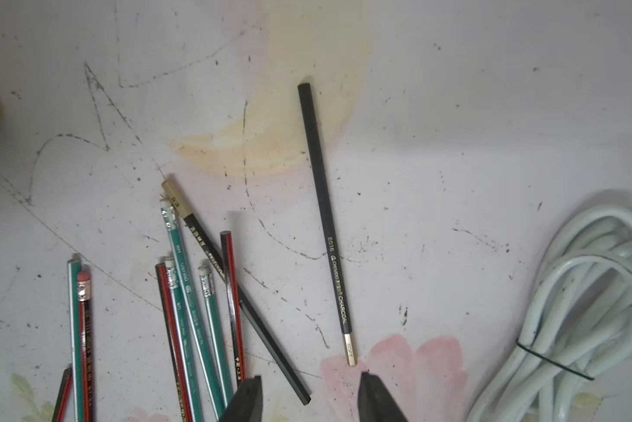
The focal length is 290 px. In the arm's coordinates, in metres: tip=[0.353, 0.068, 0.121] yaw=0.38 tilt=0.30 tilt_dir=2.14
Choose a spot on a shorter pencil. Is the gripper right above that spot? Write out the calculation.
Shorter pencil: at (64, 394)
Spot straight below the gripper: (318, 277)
Error right in the picture ≈ -0.201 m
Error up in the picture ≈ -0.095 m
Picture right, in the arm's axes = (cos(yaw), sin(yaw)) = (cos(0.38), sin(0.38)) = (0.929, 0.371)
Picture up, in the arm's axes = (-sin(yaw), cos(yaw)) = (-0.371, 0.929)
Move = error right · picture right + error up · picture up = -0.201 · (0.929, 0.371) + (-0.095) · (-0.371, 0.929) = (-0.151, -0.163) m
Goal = tip + move = (0.353, 0.068) + (-0.151, -0.163) = (0.202, -0.095) m
Distance to move = √((-0.151)² + (-0.163)²) = 0.222 m
Lined up (within 0.02 m)? 0.222 ≥ 0.02, so no
